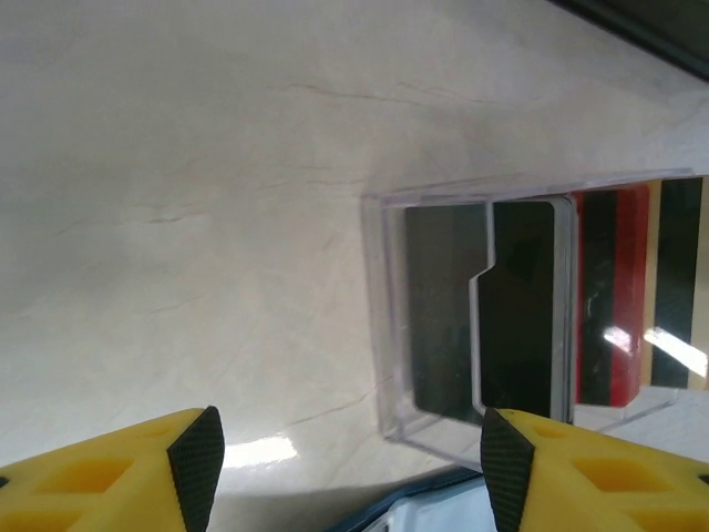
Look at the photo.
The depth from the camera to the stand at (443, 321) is 16.8cm.
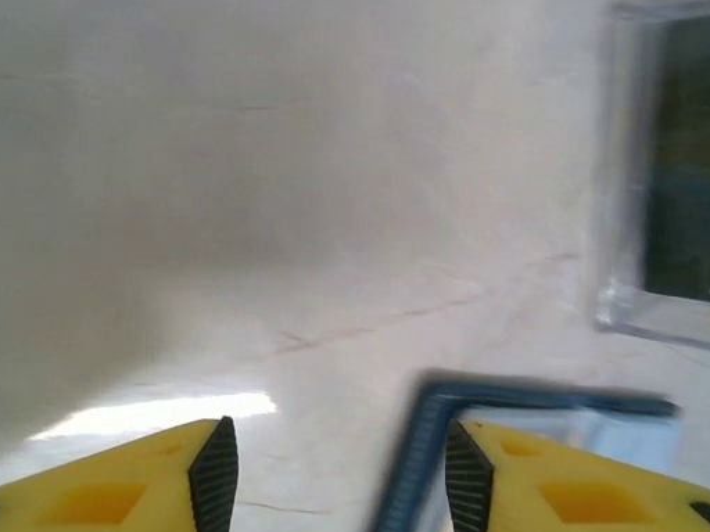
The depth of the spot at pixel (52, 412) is 9.8cm.
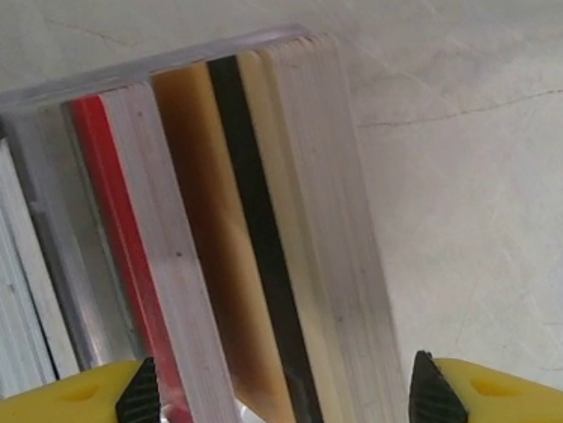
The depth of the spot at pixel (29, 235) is 12.1cm.
